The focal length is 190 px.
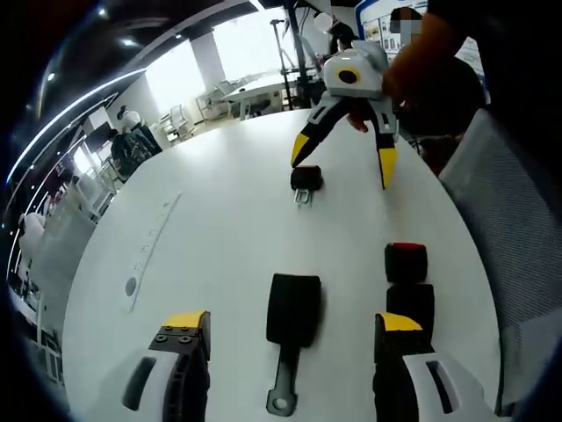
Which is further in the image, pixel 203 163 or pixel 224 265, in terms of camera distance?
pixel 203 163

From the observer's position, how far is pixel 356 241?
23.1 cm

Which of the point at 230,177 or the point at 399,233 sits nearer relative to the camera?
the point at 399,233

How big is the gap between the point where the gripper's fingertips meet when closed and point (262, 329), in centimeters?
9.7

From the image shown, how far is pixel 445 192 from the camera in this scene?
0.247m

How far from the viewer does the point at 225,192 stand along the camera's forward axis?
0.359m

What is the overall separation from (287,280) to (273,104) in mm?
2939

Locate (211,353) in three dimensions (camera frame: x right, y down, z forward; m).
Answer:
(-0.095, 0.154, 0.169)

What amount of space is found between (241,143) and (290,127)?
15.3 centimetres

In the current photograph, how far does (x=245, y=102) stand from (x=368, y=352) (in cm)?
224.7

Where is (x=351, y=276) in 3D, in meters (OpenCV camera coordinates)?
(0.072, 0.060, 0.204)

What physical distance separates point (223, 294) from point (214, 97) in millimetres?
4907

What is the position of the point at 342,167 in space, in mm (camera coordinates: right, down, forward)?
(99, -110, 335)

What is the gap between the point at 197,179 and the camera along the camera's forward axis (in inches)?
16.81

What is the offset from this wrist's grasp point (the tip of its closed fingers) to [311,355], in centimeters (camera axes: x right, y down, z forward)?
(1.8, 7.6, 4.1)

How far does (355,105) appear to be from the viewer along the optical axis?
0.735 ft

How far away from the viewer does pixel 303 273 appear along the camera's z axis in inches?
8.62

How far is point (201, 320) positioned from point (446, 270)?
0.874 ft

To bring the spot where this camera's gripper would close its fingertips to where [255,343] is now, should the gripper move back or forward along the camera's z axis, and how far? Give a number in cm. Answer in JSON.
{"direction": "forward", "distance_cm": 5.9}

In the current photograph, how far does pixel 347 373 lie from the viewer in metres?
0.136

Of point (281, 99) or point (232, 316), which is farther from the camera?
point (281, 99)

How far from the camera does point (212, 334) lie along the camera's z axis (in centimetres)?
18.6

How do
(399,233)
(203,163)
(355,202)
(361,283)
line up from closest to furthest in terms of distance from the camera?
(361,283) → (399,233) → (355,202) → (203,163)

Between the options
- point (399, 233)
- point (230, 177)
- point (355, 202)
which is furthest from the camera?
point (230, 177)

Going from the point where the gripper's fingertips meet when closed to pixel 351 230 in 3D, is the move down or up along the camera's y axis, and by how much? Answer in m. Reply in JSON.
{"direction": "up", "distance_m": 0.051}

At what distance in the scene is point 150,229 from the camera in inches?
13.65

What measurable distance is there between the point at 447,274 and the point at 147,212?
0.645 metres
